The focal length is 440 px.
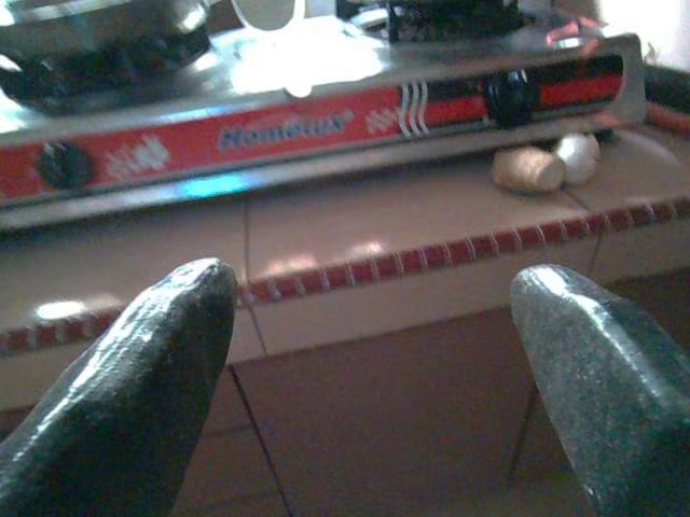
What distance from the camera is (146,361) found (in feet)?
0.203

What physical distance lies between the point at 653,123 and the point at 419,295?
0.342 meters

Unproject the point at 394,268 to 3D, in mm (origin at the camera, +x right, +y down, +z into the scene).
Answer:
(39, 12, 329)

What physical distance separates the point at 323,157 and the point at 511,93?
0.177 m

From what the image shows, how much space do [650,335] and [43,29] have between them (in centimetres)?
47.6

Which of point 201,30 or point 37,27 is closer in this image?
point 37,27

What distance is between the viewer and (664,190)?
36.5cm

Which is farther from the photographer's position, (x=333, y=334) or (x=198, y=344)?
(x=333, y=334)

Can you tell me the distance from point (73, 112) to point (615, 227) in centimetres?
46.6

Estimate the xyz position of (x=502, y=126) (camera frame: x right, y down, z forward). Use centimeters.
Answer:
(14.7, -11.5, 39.5)

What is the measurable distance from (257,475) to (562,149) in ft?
1.811

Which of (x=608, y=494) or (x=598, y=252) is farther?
(x=598, y=252)

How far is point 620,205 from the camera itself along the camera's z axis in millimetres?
354

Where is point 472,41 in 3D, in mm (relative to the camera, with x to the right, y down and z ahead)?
(130, -210, 430)

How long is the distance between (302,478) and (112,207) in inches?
18.37

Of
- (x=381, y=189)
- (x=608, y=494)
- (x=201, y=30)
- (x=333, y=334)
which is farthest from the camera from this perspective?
(x=201, y=30)

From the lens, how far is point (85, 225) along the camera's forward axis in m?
0.409

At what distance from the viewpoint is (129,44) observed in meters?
0.419

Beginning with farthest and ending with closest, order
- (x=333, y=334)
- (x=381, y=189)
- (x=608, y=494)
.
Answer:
(x=381, y=189) > (x=333, y=334) > (x=608, y=494)

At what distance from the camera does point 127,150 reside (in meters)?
0.371

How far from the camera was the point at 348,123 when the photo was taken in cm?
38.4

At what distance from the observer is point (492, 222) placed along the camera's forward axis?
1.147 ft

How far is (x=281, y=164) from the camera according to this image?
1.263 feet
